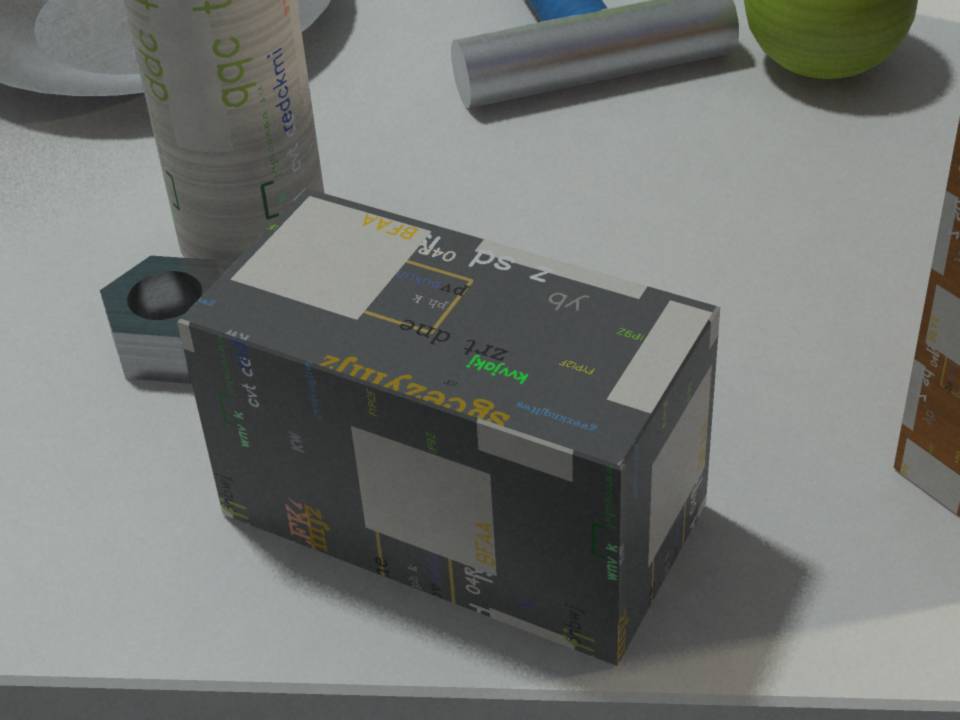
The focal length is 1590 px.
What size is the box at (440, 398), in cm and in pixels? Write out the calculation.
Real span ≈ 15.4 cm
Endpoints: (194, 304), (705, 500)
Span in the image = sqrt((705 - 194)^2 + (500 - 304)^2) = 547 px
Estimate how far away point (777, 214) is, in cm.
56.2
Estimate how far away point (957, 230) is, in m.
0.404
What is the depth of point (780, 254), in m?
0.546
